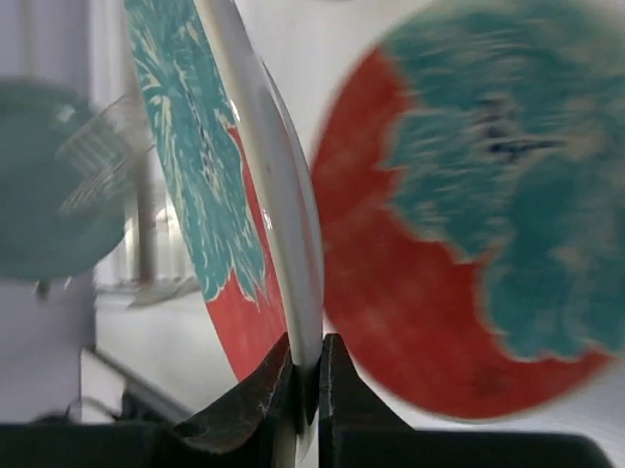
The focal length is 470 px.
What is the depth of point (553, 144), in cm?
21.2
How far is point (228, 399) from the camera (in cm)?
9.1
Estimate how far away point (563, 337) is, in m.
0.208
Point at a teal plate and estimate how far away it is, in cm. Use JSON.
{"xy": [8, 178], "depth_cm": 50.0}
